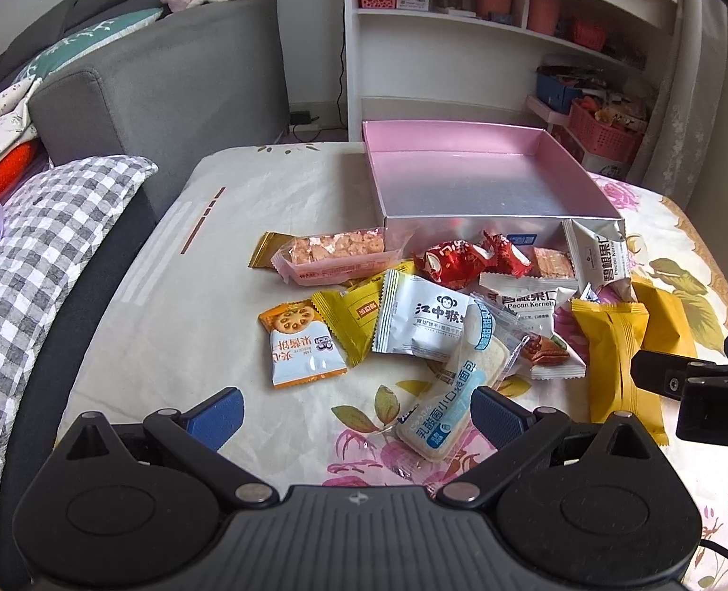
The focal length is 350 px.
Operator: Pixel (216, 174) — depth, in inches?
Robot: It's roughly 15.5 inches from the lens.
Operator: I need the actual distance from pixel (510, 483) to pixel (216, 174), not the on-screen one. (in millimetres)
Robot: Just about 440 millimetres.
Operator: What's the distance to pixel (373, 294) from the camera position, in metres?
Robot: Depth: 0.251 metres.
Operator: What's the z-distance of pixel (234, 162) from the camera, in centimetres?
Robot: Somewhere near 41.4 centimetres.
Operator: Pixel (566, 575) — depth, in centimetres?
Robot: About 3.3 centimetres from the camera.
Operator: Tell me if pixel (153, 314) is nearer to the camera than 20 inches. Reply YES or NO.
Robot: YES
